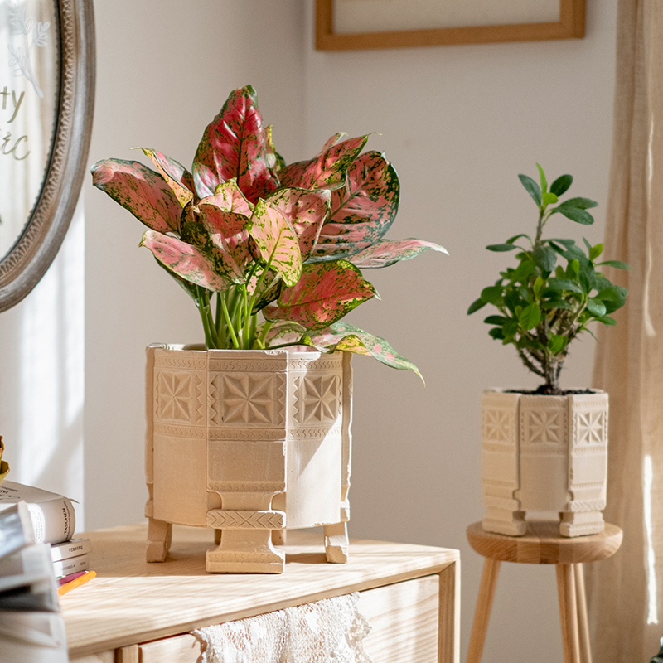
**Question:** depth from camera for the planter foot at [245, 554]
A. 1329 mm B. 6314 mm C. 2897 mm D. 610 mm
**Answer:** A.

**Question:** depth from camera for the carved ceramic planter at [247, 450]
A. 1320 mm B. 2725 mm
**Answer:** A.

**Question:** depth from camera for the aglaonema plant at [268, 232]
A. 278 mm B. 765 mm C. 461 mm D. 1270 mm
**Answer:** D.

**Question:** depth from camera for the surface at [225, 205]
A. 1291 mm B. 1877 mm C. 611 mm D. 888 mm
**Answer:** A.

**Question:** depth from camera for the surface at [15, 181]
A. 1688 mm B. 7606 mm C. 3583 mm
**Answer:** A.

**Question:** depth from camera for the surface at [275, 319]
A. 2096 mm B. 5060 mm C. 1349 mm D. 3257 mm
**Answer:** C.

